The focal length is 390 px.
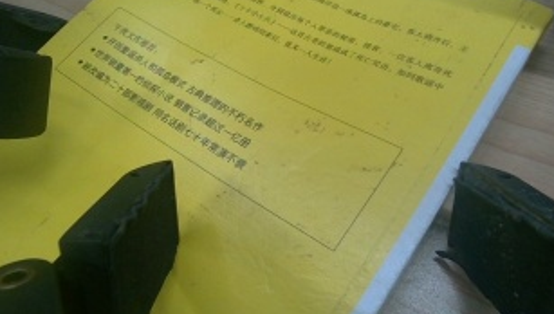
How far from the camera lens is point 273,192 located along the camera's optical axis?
10.6 cm

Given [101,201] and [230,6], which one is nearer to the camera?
[101,201]

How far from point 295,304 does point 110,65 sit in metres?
0.103

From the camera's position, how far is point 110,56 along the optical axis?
0.463 feet

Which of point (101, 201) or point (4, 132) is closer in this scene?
point (101, 201)

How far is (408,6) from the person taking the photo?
132 millimetres

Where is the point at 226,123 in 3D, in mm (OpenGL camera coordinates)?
(-15, 10, -121)

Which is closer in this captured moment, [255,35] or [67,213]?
[67,213]

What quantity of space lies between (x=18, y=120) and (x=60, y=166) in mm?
21

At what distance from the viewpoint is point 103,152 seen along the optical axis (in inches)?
4.87

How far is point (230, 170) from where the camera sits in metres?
0.113

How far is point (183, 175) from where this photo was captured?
4.45 inches

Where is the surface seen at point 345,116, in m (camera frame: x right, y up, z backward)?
(0.020, 0.012, -0.114)

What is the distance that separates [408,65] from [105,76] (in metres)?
0.101

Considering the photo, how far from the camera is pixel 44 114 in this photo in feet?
0.377

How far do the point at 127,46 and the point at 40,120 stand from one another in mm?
44

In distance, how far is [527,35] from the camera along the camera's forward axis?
118 mm

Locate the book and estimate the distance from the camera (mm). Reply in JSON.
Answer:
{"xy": [260, 110], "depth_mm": 121}
